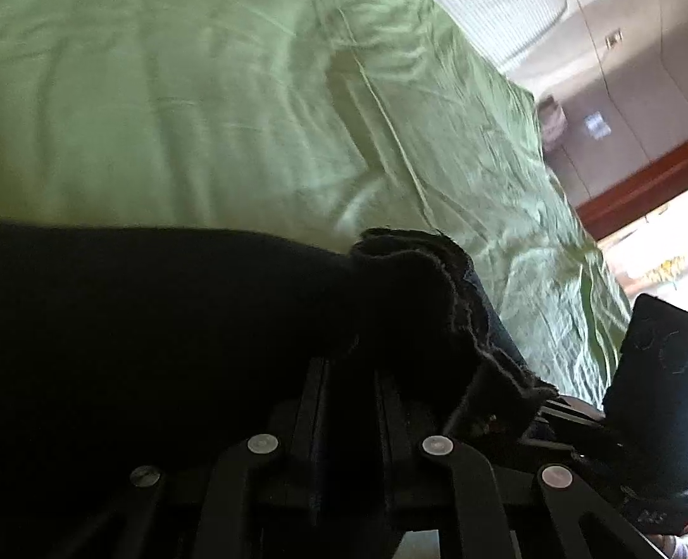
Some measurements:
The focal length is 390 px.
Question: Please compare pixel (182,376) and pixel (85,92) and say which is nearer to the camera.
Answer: Pixel (182,376)

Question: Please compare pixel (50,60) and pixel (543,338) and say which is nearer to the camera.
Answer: Pixel (50,60)

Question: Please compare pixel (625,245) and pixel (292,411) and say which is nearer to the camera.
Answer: Pixel (292,411)

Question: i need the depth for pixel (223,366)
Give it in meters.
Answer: 0.110 m

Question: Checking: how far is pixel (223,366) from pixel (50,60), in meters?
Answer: 0.152 m

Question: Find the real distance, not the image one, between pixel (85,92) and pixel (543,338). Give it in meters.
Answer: 0.383 m

